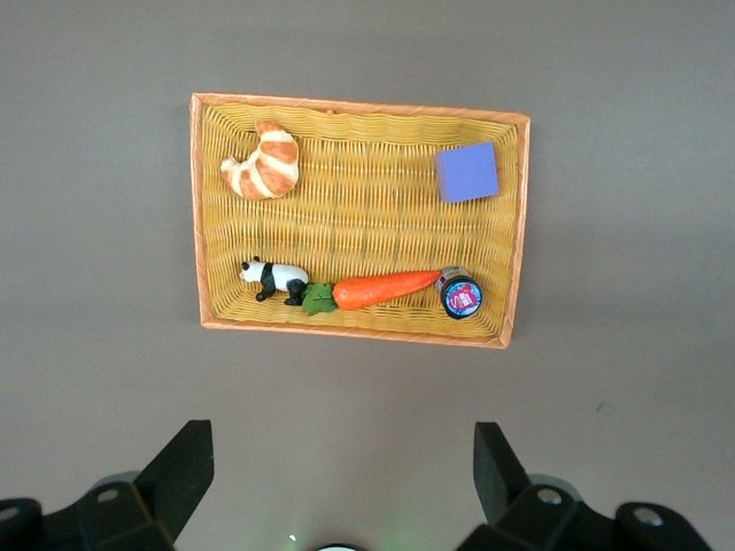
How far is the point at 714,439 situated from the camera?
2.123ft

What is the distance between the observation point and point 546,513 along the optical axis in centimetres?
9.9

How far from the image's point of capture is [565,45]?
550 mm

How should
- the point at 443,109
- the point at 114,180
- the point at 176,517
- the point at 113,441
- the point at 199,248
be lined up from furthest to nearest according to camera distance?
the point at 113,441 > the point at 114,180 > the point at 199,248 > the point at 443,109 > the point at 176,517

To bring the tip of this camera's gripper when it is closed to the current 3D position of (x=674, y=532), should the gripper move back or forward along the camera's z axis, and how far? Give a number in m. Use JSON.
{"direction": "back", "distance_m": 0.072}

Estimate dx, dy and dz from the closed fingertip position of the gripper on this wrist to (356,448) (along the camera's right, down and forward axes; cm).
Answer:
(-1.1, 18.7, 49.4)

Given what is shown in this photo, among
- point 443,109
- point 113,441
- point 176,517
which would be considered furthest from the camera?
point 113,441

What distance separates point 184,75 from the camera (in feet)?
1.853

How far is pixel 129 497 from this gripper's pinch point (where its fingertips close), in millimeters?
76

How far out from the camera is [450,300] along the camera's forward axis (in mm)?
515

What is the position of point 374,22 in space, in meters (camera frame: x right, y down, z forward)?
(0.005, -0.321, 0.550)

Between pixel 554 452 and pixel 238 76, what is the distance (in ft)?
2.246

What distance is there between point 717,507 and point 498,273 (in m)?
0.514

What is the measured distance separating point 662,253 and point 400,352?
38.1 centimetres

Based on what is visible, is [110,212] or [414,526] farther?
[414,526]

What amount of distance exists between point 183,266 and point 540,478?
0.605m

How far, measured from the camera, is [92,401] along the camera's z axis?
0.652 metres

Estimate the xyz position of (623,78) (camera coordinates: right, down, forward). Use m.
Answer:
(0.318, -0.255, 0.556)

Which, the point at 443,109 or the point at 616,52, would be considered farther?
the point at 616,52

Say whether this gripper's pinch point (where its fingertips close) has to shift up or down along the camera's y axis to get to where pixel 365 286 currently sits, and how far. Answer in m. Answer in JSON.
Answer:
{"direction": "up", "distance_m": 0.054}

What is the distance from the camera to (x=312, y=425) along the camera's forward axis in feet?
2.141

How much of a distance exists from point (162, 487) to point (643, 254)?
2.126 ft

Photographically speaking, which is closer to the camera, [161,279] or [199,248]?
[199,248]

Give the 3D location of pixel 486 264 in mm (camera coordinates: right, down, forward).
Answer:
(151, -21, 586)

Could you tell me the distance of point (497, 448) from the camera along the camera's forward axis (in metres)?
0.130

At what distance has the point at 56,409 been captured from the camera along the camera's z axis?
25.80 inches

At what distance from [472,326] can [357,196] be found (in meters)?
0.226
